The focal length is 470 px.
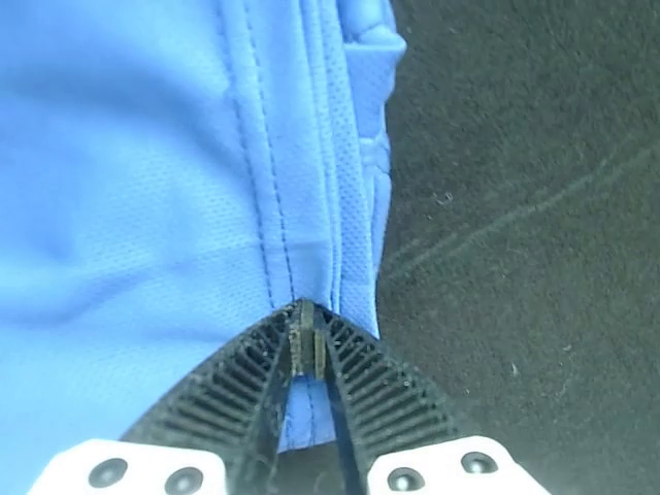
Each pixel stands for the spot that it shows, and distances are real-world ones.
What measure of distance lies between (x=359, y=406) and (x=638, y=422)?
159 mm

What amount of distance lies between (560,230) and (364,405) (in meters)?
0.124

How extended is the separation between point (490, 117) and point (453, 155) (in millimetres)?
19

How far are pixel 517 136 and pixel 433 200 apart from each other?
3.9cm

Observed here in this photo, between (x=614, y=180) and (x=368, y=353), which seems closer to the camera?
(x=368, y=353)

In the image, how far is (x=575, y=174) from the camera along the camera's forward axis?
0.177 m

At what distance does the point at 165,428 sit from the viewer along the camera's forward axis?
85mm

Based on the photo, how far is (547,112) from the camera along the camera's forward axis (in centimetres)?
17.3

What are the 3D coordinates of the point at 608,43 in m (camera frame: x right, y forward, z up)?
(0.104, 0.172, 0.073)

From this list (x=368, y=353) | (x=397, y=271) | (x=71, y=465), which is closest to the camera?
(x=71, y=465)

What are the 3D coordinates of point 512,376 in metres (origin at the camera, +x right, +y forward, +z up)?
(0.071, 0.179, -0.052)

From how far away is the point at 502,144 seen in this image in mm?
172

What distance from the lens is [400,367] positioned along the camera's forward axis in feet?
0.328

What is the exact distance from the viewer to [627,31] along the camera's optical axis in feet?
0.567

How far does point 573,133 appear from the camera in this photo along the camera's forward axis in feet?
0.574

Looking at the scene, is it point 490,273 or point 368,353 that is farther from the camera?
point 490,273

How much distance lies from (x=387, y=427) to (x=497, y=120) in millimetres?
126

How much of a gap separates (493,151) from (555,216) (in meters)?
0.035

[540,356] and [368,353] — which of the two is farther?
[540,356]

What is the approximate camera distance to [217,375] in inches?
3.87

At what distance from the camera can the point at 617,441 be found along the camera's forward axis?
0.188m

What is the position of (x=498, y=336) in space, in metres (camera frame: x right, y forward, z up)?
(0.065, 0.178, -0.036)

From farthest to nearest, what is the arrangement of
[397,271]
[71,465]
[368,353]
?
1. [397,271]
2. [368,353]
3. [71,465]
